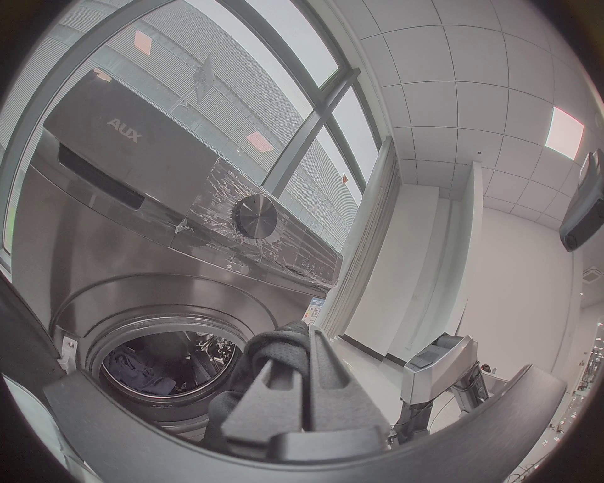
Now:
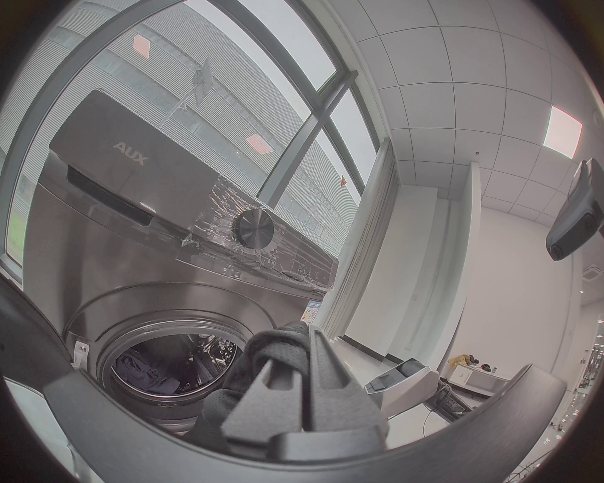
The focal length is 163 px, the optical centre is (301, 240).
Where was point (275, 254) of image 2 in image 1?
[278, 246]
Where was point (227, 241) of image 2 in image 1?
[225, 228]
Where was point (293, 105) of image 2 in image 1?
[294, 103]
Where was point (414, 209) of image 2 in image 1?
[415, 209]
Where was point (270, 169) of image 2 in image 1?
[270, 167]
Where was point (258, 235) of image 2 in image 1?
[260, 224]
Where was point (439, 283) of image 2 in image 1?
[440, 282]
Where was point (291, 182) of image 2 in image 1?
[292, 179]
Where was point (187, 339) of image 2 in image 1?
[184, 337]
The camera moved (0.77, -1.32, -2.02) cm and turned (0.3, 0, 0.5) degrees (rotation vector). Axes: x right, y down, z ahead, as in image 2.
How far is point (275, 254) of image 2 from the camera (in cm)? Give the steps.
In image 1: (278, 246)
Lens distortion: small
Corrected for the turn = (278, 246) rotated by (-0.3, 0, -0.5) degrees = (278, 247)
Parallax in y = 247 - 254 = -7 px, too small to triangulate
Depth ≈ 27.7 cm
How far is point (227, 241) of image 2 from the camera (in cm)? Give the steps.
In image 1: (225, 228)
Lens distortion: small
Corrected for the turn = (225, 228) rotated by (-0.3, 0, -0.5) degrees = (225, 230)
Parallax in y = 230 - 241 = -11 px
Pixels from centre = 230 - 240 = -10 px
Depth = (focal length * move down - pixels from centre * move ahead) / parallax = (163 * (-1.32) - (-10) * (-2.02)) / (-11) = (-215.16 - 20.2) / (-11) = -235.36 / (-11) = 21.4 cm
